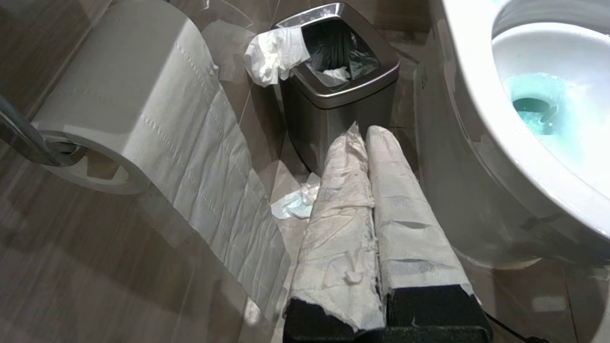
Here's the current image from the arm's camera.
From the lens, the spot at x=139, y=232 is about 37.6 cm away.
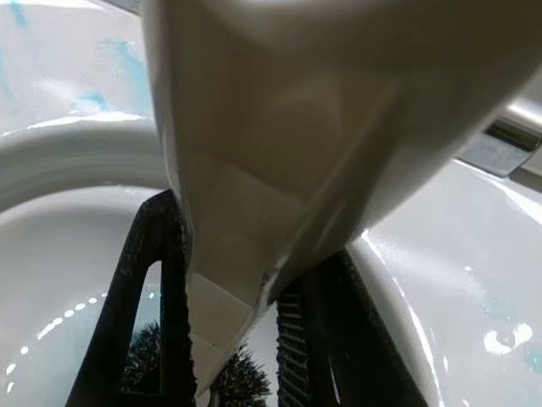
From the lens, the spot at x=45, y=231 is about 34.3 cm away.
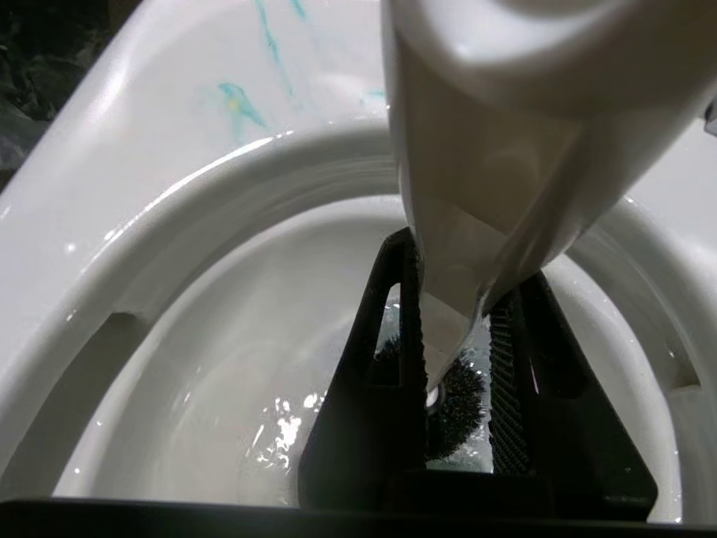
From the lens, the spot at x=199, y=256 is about 23.4 cm away.
